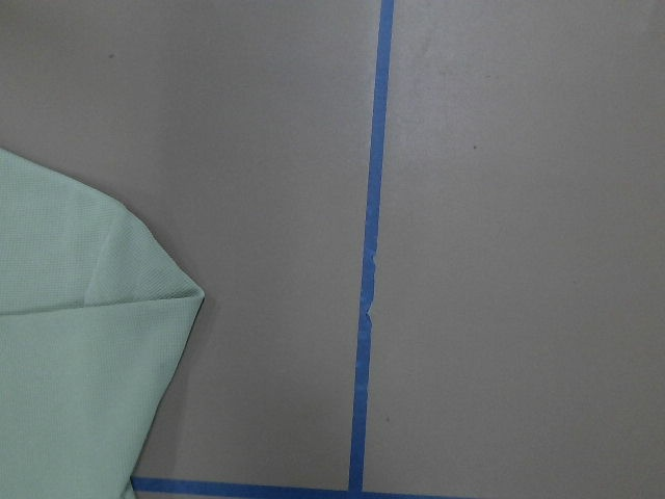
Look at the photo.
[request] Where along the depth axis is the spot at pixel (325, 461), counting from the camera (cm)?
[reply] around 35.0 cm
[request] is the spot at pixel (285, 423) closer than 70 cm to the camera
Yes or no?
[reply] yes
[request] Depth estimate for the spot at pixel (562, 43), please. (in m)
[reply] around 0.382 m
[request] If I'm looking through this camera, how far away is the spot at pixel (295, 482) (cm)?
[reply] around 34.8 cm
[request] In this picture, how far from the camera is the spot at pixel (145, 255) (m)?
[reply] around 0.365 m
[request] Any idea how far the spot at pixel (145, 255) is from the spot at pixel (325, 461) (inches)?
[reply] around 8.0 in
